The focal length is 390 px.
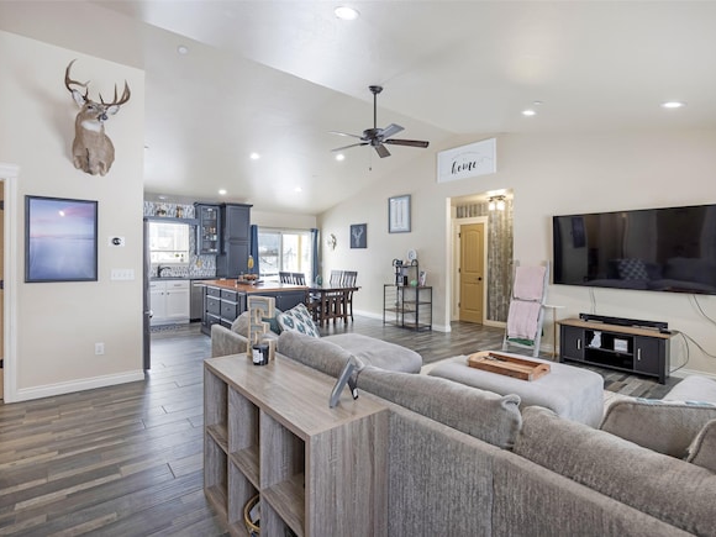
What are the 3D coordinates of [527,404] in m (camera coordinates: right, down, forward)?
(1.06, 0.85, 2.43)

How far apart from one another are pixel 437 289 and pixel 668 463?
237 inches

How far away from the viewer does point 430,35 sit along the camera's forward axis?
2683mm

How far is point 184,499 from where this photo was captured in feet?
6.85

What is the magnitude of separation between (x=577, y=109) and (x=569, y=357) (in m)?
2.88

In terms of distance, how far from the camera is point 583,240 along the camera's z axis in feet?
16.1

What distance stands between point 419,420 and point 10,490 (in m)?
2.41

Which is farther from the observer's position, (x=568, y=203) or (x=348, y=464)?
(x=568, y=203)

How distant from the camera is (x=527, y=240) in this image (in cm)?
556

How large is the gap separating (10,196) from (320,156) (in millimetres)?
4465

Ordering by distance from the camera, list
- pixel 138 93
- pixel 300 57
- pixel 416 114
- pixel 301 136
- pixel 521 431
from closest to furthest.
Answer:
1. pixel 521 431
2. pixel 300 57
3. pixel 138 93
4. pixel 416 114
5. pixel 301 136

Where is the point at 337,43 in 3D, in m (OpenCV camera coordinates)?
(-0.16, -1.69, 2.90)

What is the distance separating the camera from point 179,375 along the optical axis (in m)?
4.14

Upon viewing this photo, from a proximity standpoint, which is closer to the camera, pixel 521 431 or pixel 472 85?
pixel 521 431

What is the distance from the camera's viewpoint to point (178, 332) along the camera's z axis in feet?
21.5

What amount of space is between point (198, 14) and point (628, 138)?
468 cm

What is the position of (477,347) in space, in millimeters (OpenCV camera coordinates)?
(1742, 1158, 5678)

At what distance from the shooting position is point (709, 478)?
89 centimetres

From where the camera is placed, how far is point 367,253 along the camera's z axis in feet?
27.6

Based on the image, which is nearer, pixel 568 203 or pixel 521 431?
pixel 521 431

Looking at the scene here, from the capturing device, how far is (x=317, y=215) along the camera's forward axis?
10.1m

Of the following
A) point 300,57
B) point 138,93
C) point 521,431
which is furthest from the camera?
point 138,93

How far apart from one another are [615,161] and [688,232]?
115 cm
